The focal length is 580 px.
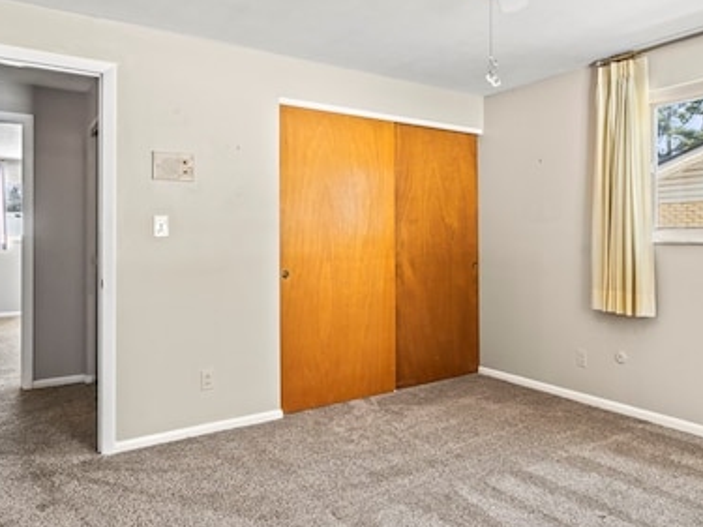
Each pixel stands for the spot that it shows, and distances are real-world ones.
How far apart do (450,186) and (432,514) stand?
2842 millimetres

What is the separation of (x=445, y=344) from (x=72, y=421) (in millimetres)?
2636

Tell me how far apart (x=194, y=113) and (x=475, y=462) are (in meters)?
2.54

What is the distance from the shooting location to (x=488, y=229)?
185 inches

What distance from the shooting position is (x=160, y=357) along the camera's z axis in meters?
3.48

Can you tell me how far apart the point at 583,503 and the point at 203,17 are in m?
3.06

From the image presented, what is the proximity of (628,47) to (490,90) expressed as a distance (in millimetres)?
1257

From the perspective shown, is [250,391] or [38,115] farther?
[38,115]

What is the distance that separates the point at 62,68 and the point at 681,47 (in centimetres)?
347

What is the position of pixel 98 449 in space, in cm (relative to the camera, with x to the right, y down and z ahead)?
(-134, 100, 335)

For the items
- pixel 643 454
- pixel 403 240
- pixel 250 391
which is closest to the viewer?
pixel 643 454

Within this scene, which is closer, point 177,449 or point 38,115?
point 177,449

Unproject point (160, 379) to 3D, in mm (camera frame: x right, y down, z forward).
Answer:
(-1062, 661, 3475)

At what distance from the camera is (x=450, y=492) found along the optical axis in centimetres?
261

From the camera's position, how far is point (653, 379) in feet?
11.3

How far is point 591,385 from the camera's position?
384 cm

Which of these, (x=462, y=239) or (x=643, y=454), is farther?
(x=462, y=239)

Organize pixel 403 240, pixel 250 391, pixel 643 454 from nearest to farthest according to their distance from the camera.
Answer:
pixel 643 454 < pixel 250 391 < pixel 403 240

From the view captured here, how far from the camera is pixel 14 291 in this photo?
369 inches

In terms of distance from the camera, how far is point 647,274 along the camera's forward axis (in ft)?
11.0

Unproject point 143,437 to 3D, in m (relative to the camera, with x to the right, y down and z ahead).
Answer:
(-1.13, 0.97, 3.41)

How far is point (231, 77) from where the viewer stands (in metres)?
3.67

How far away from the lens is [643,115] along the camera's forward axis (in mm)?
3402
